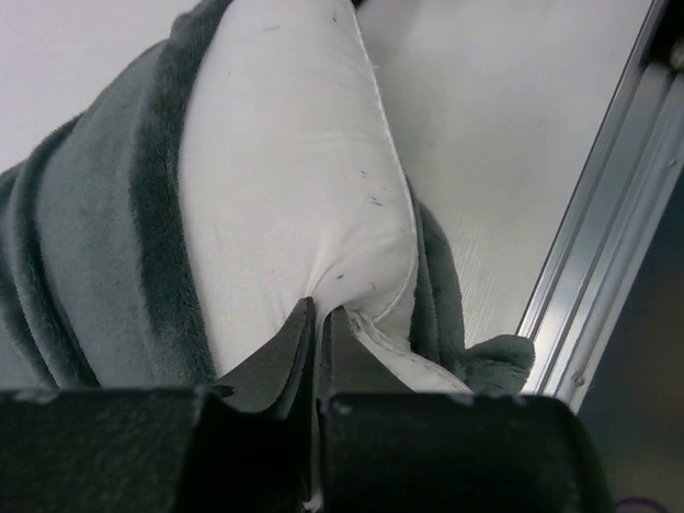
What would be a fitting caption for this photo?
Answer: A gripper closes on white fabric beside a soft grey cloth.
From where the camera is, is the point near column 287, row 156 the more distant one compared to pixel column 522, row 192?
Answer: no
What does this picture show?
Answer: A dark two-fingered gripper is at a piece of white fabric, with fuzzy grey-green cloth around it on a pale surface that has a metal edge on the right.
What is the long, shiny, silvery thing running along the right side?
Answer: It is a metal rail or edging strip beside the pale surface.
Which is at a greater distance from the camera, pixel column 224, row 54 or pixel column 600, row 171?
Answer: pixel column 600, row 171
